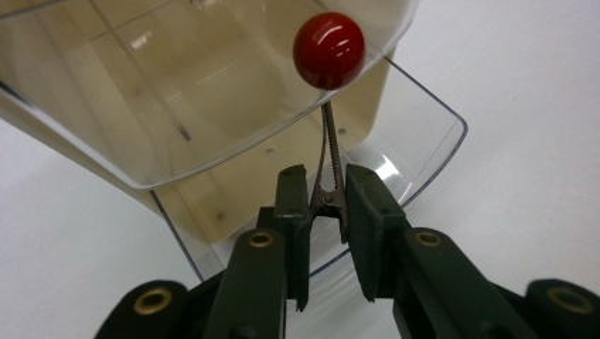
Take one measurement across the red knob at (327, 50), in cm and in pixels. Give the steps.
Actual size ≈ 1.7 cm
Endpoints: (293, 50), (365, 50)
Apparent size = 365 - 293 = 72 px
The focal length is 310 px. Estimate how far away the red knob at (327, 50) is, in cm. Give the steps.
Distance = focal length · actual size / apparent size = 310 · 1.7 / 72 = 7.3 cm
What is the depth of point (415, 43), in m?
0.268
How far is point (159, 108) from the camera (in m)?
0.219
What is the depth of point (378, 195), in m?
0.085
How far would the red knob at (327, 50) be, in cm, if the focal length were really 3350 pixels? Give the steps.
Distance = focal length · actual size / apparent size = 3350 · 1.7 / 72 = 79.1 cm
